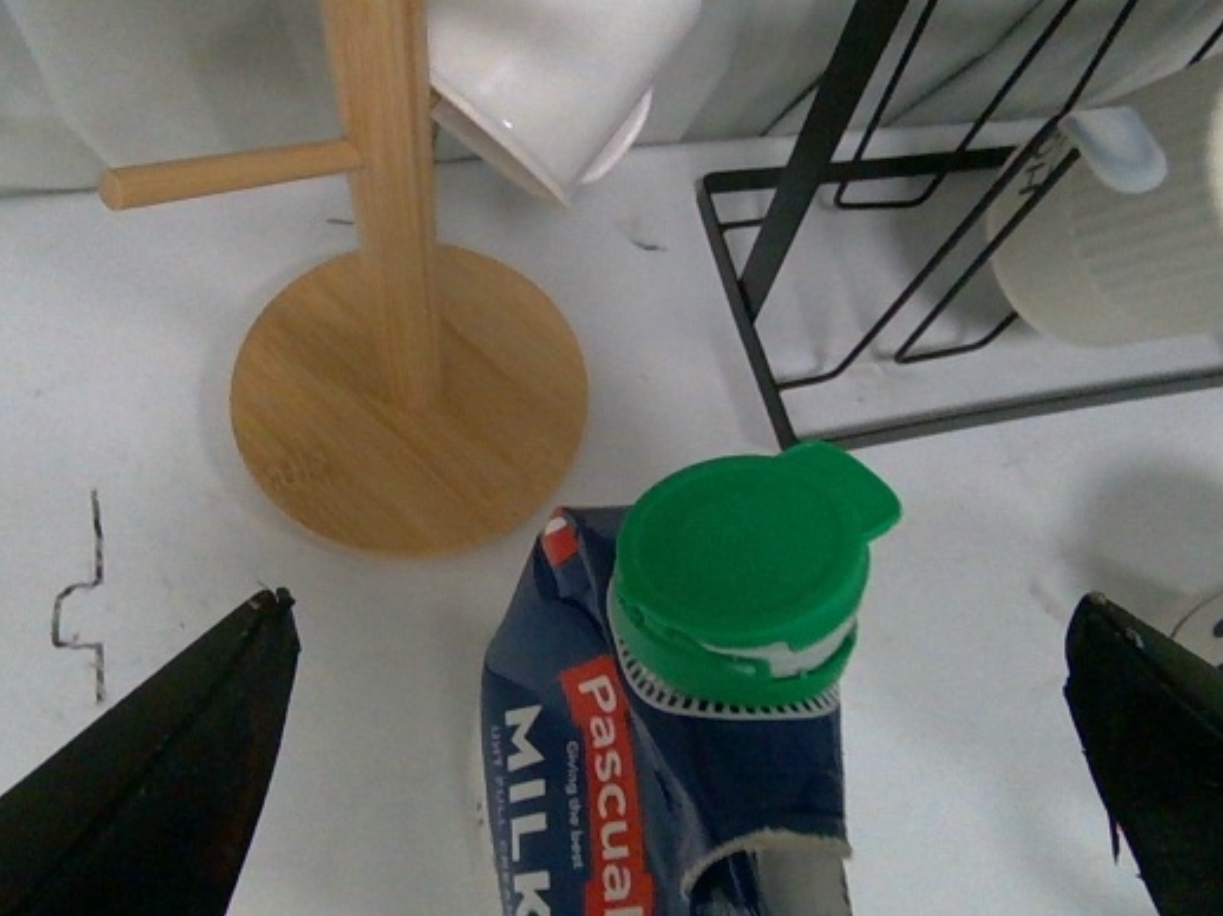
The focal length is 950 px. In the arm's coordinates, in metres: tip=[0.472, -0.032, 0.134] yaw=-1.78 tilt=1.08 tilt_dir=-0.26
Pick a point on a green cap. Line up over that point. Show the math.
Green cap: pixel (744, 565)
Spot straight below the gripper: (645, 627)
Offset right in the picture ≈ 0.011 m
Offset up in the picture ≈ 0.007 m
Picture right, in the arm's axes = (cos(yaw), sin(yaw)) = (cos(-1.78), sin(-1.78)) = (-0.208, -0.978)
Picture up, in the arm's axes = (-sin(yaw), cos(yaw)) = (0.978, -0.208)
Move = offset right * picture right + offset up * picture up = 0.011 * (-0.208, -0.978) + 0.007 * (0.978, -0.208) = (0.005, -0.012) m
Goal = tip + move = (0.472, -0.032) + (0.005, -0.012) = (0.477, -0.044) m
Length of the move = sqrt(0.005^2 + (-0.012)^2) = 0.013 m
Lined up already (within 0.02 m)? 0.013 < 0.02, so yes
